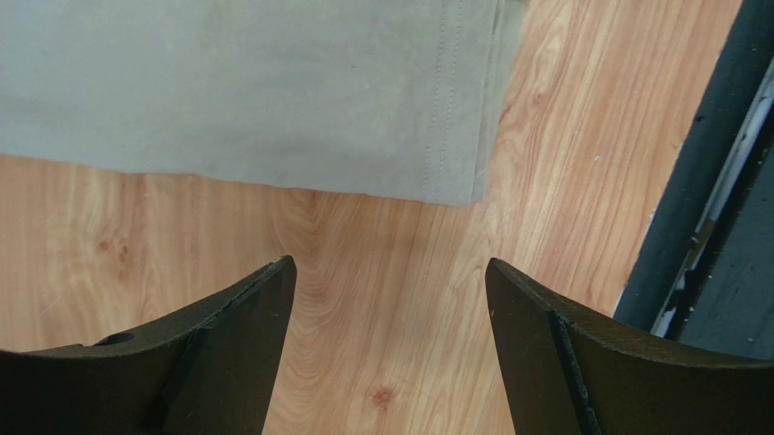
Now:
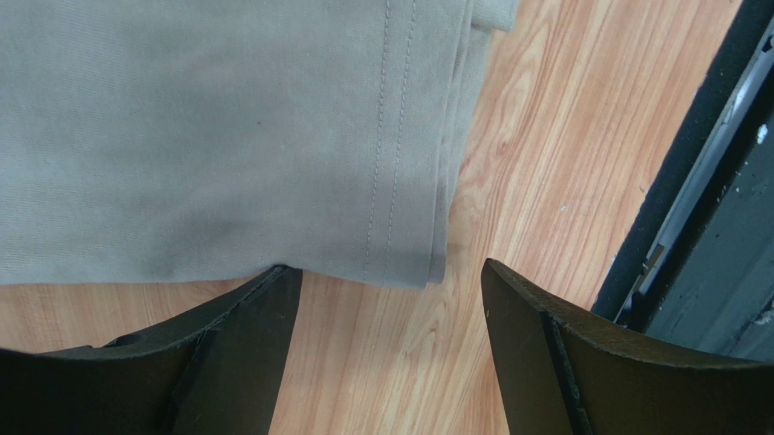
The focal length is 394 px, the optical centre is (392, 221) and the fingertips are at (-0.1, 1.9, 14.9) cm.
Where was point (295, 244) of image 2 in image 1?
[371, 166]
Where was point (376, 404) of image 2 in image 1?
[424, 339]
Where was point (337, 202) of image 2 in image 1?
[403, 132]
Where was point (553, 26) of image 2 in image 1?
[576, 4]
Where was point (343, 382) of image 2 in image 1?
[396, 309]
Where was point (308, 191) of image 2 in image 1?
[383, 121]
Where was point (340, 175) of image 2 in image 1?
[408, 110]
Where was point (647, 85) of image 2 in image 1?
[666, 51]
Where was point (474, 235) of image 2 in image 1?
[515, 176]
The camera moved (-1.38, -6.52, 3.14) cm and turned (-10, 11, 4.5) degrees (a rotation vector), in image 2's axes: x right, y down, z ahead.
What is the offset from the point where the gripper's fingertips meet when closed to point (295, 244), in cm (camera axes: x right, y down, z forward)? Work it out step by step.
Match in image 1: (371, 166)
Lens distortion: small
With the camera's turn undone = (371, 166) rotated by (10, -11, -4.5) degrees = (283, 95)
Parallax in y = 95 - 244 = -149 px
Pixels from centre = 95 - 221 = -126 px
Depth = (focal length · move down - pixels from centre · move ahead) / parallax = (394 · (-6.52) - (-126) · 3.14) / (-149) = (-2568.88 - (-395.64)) / (-149) = -2173.24 / (-149) = 14.6 cm
Right of the camera = (x - centre x) · depth / focal length = (295 - 392) · 14.6 / 394 = -3.6 cm
Down from the camera = (y - centre y) · depth / focal length = (244 - 221) · 14.6 / 394 = 0.9 cm
From the fingertips = (right, down, depth) - fingertips = (-3.6, 0.9, 14.6) - (-0.1, 1.9, 14.9) = (-3.5, -1.0, -0.3) cm
Is that point where the fingertips would close? maybe
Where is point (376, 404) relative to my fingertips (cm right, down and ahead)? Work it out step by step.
Match in image 1: (424, 339)
Lens distortion: small
With the camera's turn undone = (424, 339) rotated by (10, -11, -4.5) degrees = (354, 267)
Parallax in y = 267 - 404 = -137 px
Pixels from centre = 267 - 221 = 46 px
Depth = (focal length · move down - pixels from centre · move ahead) / parallax = (394 · (-6.52) - 46 · 3.14) / (-137) = (-2568.88 - 144.44) / (-137) = -2713.32 / (-137) = 19.8 cm
Right of the camera = (x - centre x) · depth / focal length = (376 - 392) · 19.8 / 394 = -0.8 cm
Down from the camera = (y - centre y) · depth / focal length = (404 - 221) · 19.8 / 394 = 9.2 cm
From the fingertips = (right, down, depth) - fingertips = (-0.8, 9.2, 19.8) - (-0.1, 1.9, 14.9) = (-0.7, 7.3, 4.9) cm
Is that point where the fingertips would close? no
